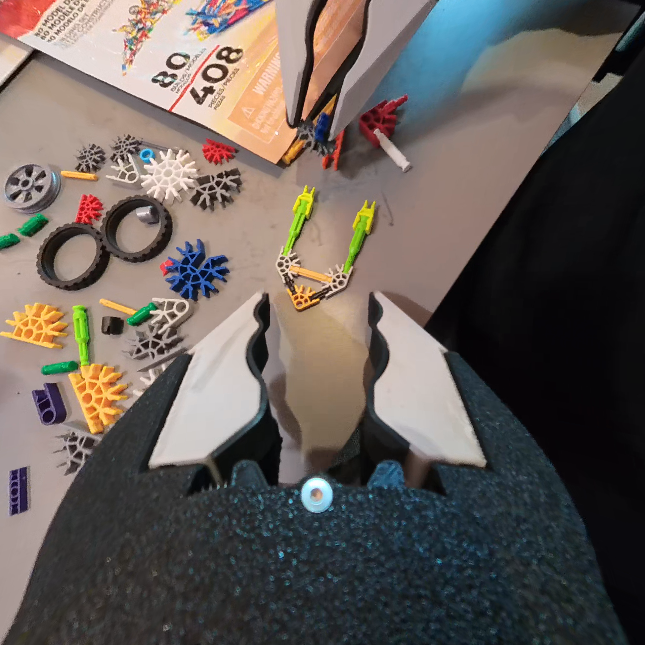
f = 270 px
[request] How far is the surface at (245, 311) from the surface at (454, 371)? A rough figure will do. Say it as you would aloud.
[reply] Eight centimetres
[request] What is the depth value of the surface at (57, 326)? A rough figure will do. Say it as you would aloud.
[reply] Sixteen centimetres
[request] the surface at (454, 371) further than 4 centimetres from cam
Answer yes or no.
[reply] Yes
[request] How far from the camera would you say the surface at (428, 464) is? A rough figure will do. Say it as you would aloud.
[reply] Six centimetres
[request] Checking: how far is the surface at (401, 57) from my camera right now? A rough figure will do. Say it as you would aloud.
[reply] Nineteen centimetres
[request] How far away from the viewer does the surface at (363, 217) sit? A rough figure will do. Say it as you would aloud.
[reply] Sixteen centimetres
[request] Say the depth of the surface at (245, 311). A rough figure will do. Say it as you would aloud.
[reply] Eleven centimetres
